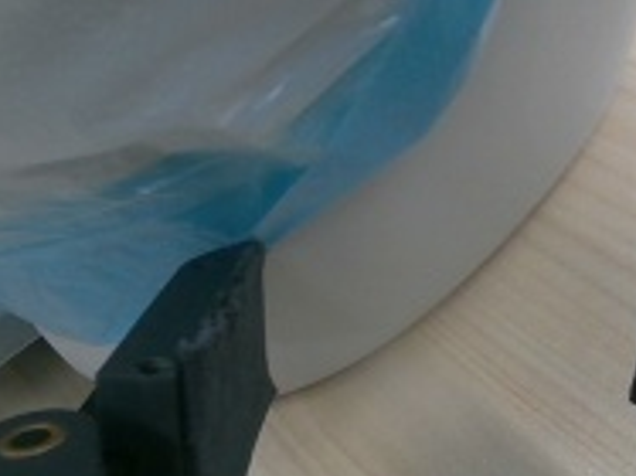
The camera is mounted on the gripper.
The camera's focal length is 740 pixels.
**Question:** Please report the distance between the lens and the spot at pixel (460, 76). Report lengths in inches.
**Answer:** around 3.0in

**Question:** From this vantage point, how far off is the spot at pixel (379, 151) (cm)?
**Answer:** around 7.9cm

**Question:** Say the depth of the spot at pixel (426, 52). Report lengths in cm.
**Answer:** around 8.4cm

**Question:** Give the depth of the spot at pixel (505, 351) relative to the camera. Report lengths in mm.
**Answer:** around 147mm

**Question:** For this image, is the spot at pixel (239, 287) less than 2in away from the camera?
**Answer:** no

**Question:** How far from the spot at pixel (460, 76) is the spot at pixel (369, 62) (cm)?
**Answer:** around 1.1cm

